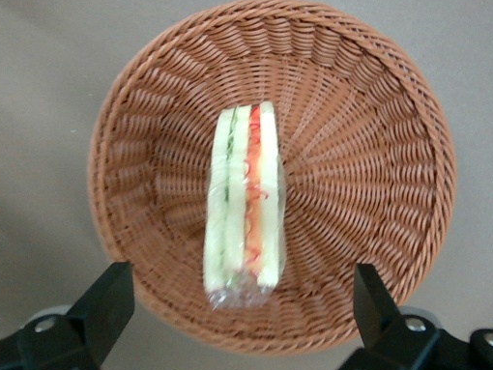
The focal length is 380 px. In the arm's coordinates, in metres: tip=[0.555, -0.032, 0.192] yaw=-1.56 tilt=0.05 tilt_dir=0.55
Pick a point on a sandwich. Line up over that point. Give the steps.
Sandwich: at (244, 203)
Where the gripper would land: (258, 211)
Gap right in the image ≈ -0.010 m
Gap up in the image ≈ 0.005 m
Image right, in the arm's axes = (cos(yaw), sin(yaw)) = (cos(-1.56), sin(-1.56)) = (0.011, -1.000)
Image up, in the arm's axes = (-sin(yaw), cos(yaw)) = (1.000, 0.011)
Move = gap right · image right + gap up · image up = -0.010 · (0.011, -1.000) + 0.005 · (1.000, 0.011) = (0.005, 0.010) m
New position = tip + move = (0.555, -0.032) + (0.005, 0.010) = (0.560, -0.022) m
Distance to move = √(0.005² + 0.010²) = 0.011 m
Lined up before moving (within 0.02 m)? 0.011 < 0.02, so yes
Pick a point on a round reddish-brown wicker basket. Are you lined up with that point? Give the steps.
Round reddish-brown wicker basket: at (368, 155)
Where the gripper would land: (258, 211)
Gap right in the image ≈ 0.092 m
Gap up in the image ≈ 0.026 m
Image right, in the arm's axes = (cos(yaw), sin(yaw)) = (cos(-1.56), sin(-1.56)) = (0.011, -1.000)
Image up, in the arm's axes = (-sin(yaw), cos(yaw)) = (1.000, 0.011)
Move = gap right · image right + gap up · image up = 0.092 · (0.011, -1.000) + 0.026 · (1.000, 0.011) = (0.027, -0.092) m
New position = tip + move = (0.555, -0.032) + (0.027, -0.092) = (0.582, -0.124) m
Distance to move = √(0.027² + (-0.092)²) = 0.096 m
Lined up (within 0.02 m)? 0.096 ≥ 0.02, so no
